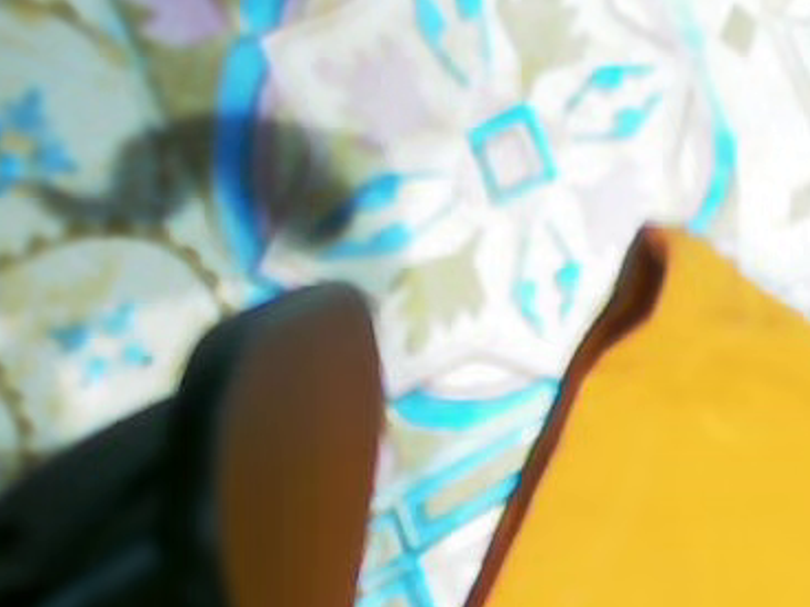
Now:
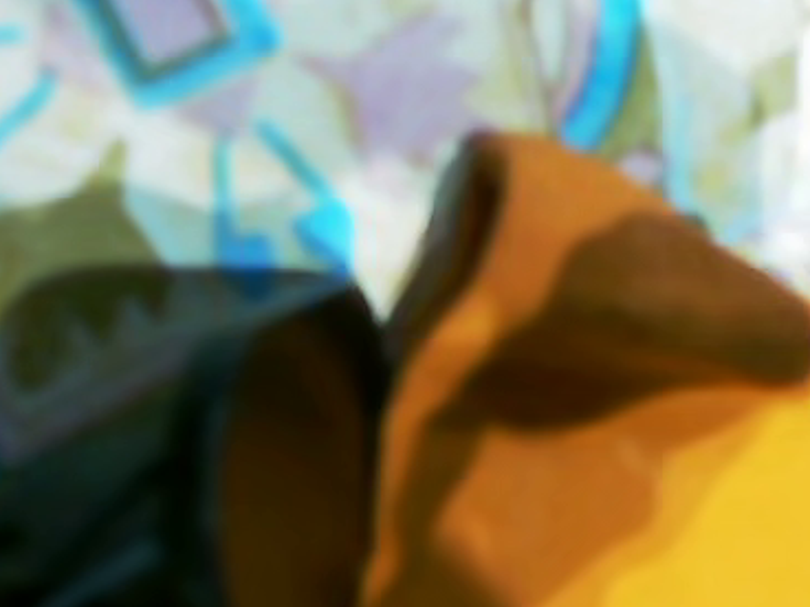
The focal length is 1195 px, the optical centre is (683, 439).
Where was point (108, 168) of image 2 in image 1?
[473, 242]
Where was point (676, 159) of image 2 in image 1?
[745, 243]
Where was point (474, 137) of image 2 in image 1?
[644, 228]
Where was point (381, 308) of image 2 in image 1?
[585, 321]
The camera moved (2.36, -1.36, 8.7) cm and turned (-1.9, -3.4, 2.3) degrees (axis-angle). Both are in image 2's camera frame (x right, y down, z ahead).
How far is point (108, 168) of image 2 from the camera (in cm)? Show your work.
In image 1: (473, 242)
Lens distortion: small
Without the rotation = (473, 242) rotated by (1.9, 3.4, -2.3) degrees = (536, 210)
Shift in x = 536 - 108 = 428 px
Pixels from centre = 536 - 683 = -147 px
Depth = (focal length * move right - pixels from centre * move ahead) / shift = (1195 * 2.36 - (-147) * 8.7) / 428 = (2820.2 - (-1278.9)) / 428 = 4099.1 / 428 = 9.6 cm
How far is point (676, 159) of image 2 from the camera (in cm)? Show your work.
In image 1: (745, 243)
Lens distortion: small
Without the rotation = (745, 243) rotated by (1.9, 3.4, -2.3) degrees = (808, 197)
Shift in x = 808 - 676 = 132 px
Pixels from centre = 808 - 683 = 125 px
Depth = (focal length * move right - pixels from centre * move ahead) / shift = (1195 * 2.36 - 125 * 8.7) / 132 = (2820.2 - 1087.5) / 132 = 1732.7 / 132 = 13.1 cm
